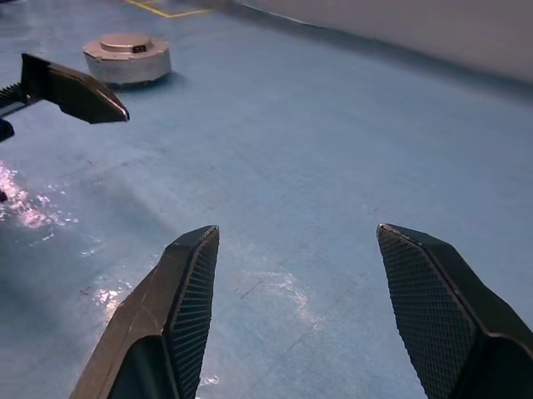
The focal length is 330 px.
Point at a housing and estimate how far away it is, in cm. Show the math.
Pixel: (130, 71)
Opposite edges: (87, 62), (169, 53)
Size in the image = √((169 - 87)² + (62 - 53)²) = 82 px
True size ≈ 10.3 cm
Depth = focal length · true size / size in the image = 330 · 10.3 / 82 = 41.5 cm
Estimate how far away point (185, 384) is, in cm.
7.0
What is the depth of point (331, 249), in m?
0.238
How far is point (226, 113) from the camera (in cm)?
40.7
